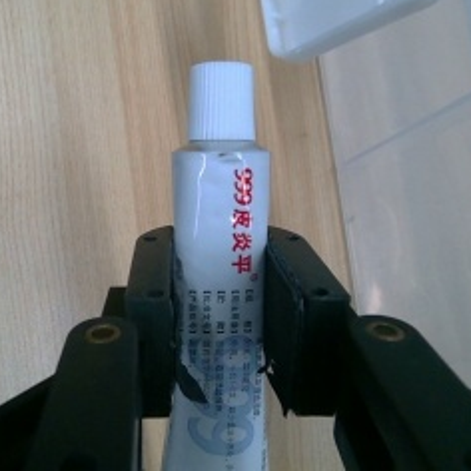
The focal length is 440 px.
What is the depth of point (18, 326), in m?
0.174
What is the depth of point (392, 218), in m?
0.191
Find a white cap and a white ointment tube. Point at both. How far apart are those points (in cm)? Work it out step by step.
White cap: at (220, 116), depth ≈ 9.1 cm
White ointment tube: at (220, 166), depth ≈ 8.7 cm
Difference across the image ≈ 1.1 cm
Depth difference = 9.1 - 8.7 = 0.4 cm
Total distance = sqrt(difference across the image^2 + depth difference^2) = sqrt(1.1^2 + 0.4^2) = 1.2 cm
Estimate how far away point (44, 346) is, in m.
0.174
